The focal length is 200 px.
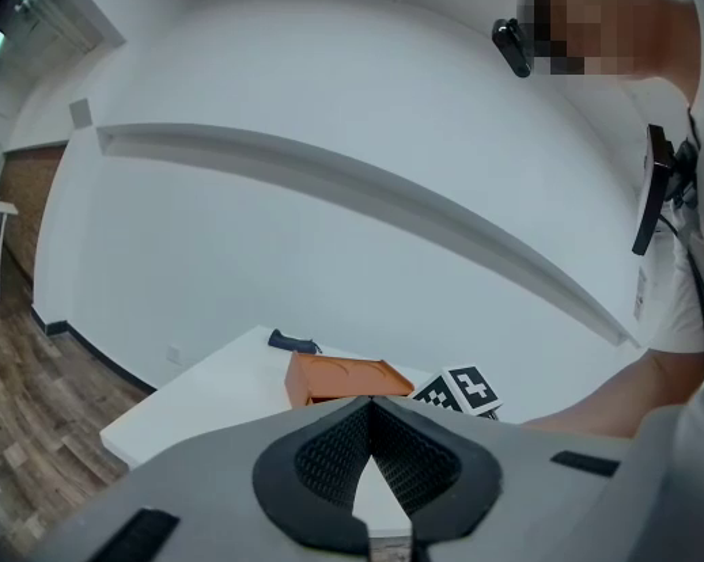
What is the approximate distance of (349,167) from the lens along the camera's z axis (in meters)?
0.86

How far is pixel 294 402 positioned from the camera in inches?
13.12

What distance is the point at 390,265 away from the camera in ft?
3.13

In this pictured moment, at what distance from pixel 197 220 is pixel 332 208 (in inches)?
26.77

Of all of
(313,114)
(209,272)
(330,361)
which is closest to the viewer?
(330,361)

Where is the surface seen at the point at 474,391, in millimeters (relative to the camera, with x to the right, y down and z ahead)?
(135, 122, 184)

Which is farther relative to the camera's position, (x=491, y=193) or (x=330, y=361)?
(x=491, y=193)

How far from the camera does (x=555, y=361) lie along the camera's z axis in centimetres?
104.4

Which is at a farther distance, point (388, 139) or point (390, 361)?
point (390, 361)

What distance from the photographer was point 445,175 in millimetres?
795

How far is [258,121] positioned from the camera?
0.75m

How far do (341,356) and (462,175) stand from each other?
92.7 cm

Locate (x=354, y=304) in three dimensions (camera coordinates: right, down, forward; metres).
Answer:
(0.009, 0.111, 0.950)

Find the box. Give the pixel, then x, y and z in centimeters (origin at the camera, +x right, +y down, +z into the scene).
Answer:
(341, 376), at (-2.3, 19.7, 39.6)

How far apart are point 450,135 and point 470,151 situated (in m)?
0.12

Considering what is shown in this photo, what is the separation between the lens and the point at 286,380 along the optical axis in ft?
1.33

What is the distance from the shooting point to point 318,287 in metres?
0.94

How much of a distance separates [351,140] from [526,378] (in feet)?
5.74
